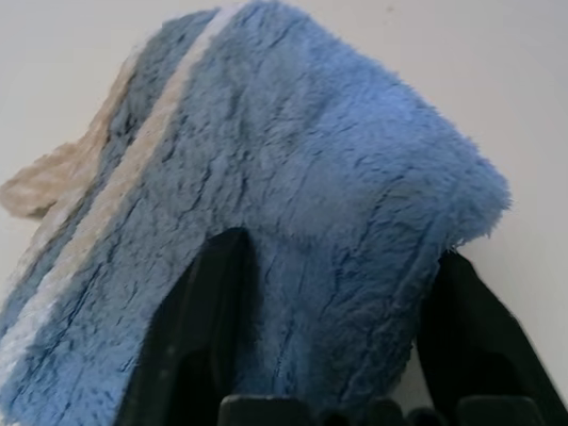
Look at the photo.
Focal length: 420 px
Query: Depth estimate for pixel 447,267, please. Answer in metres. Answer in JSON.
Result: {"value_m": 0.092}
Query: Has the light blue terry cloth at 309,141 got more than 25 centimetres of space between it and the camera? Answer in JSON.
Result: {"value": false}
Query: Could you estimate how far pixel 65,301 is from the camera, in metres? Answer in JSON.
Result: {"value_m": 0.104}
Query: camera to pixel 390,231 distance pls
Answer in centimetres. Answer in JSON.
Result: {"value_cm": 9.0}
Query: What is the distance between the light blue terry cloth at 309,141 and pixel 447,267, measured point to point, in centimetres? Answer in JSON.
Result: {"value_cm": 4.3}
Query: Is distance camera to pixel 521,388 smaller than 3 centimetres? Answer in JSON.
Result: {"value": false}
